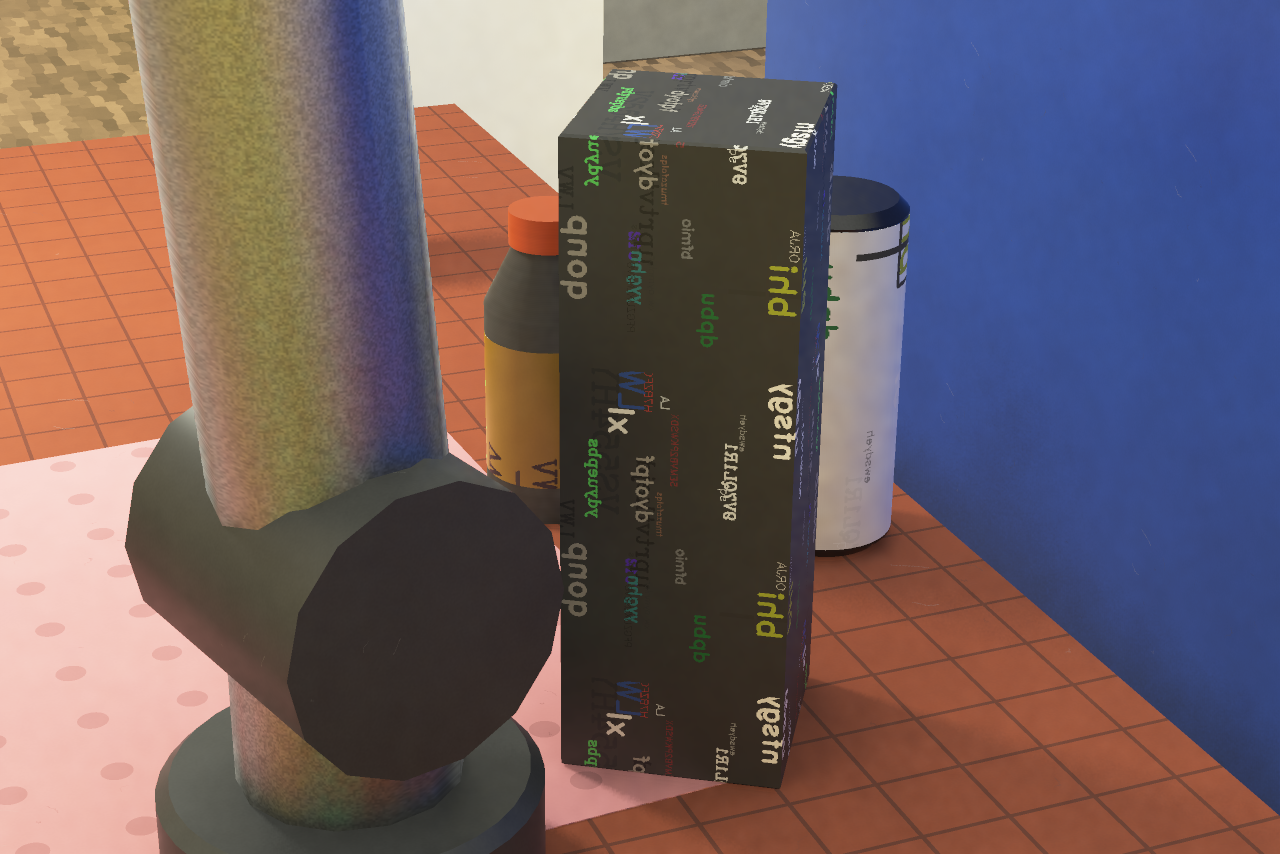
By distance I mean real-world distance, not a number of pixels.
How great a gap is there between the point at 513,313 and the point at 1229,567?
41.7 centimetres

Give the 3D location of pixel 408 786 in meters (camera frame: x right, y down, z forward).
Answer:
(-0.063, 0.098, 0.609)

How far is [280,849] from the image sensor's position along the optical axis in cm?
59.8

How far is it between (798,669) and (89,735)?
0.747 ft

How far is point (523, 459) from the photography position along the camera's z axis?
2.770 ft

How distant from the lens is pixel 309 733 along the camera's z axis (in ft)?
1.846

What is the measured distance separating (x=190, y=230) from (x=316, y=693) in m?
0.119

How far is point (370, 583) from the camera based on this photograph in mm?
559

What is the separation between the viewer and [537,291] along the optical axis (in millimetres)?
820

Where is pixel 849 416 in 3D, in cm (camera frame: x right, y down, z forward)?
(7.6, -0.4, 80.5)

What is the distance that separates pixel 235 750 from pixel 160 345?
42.5cm

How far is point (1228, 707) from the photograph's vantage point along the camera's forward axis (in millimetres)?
1076

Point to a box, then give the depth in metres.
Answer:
(691, 418), 0.644 metres

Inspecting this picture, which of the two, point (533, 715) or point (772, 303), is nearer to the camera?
point (772, 303)

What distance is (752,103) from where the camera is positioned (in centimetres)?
64.6

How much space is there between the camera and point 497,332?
2.724 feet

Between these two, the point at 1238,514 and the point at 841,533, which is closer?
the point at 841,533
